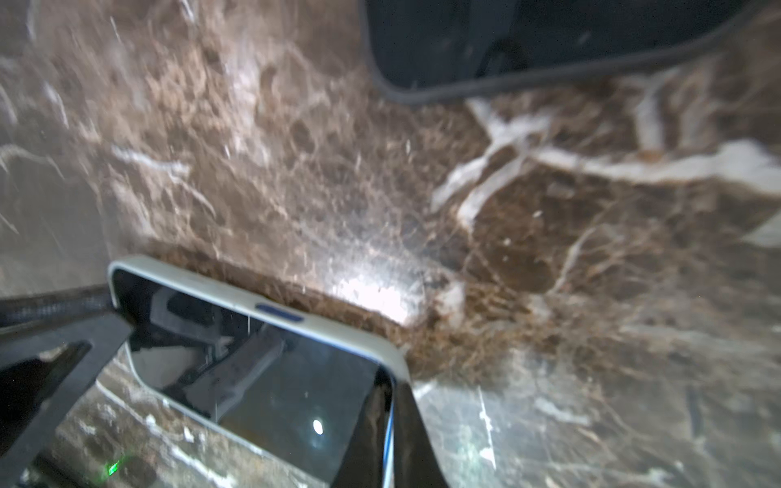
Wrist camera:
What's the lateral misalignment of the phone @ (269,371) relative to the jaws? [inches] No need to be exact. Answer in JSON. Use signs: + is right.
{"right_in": -2}
